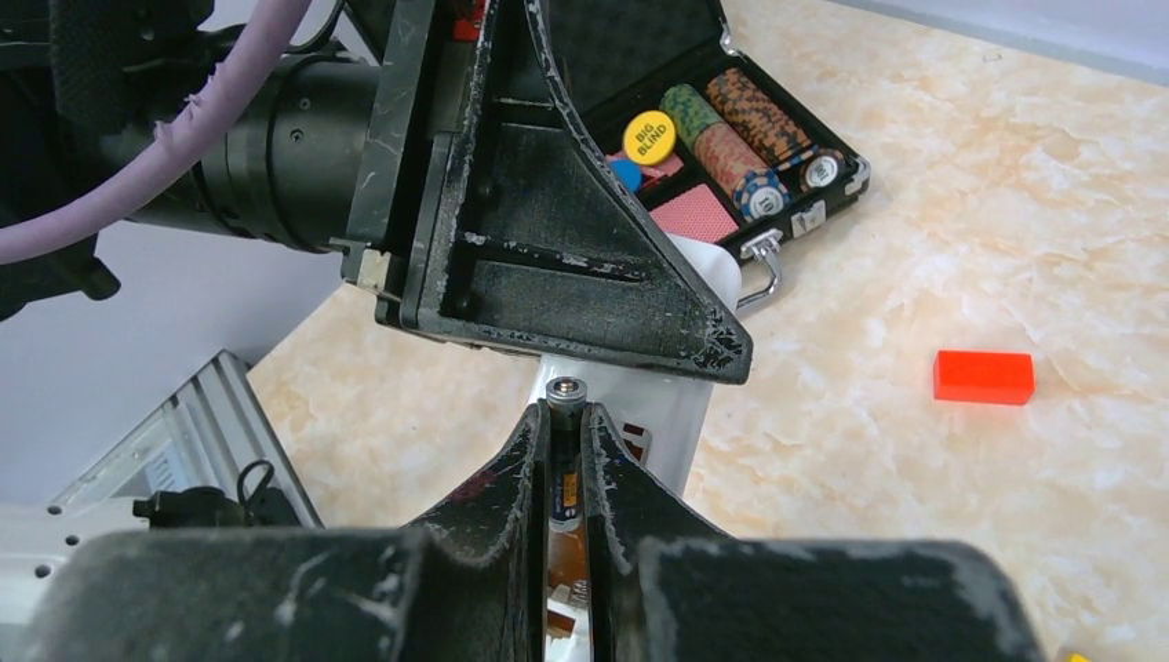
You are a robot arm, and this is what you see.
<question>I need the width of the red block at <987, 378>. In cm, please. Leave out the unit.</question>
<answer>3.1</answer>
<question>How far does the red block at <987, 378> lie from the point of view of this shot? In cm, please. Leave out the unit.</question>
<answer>36.4</answer>
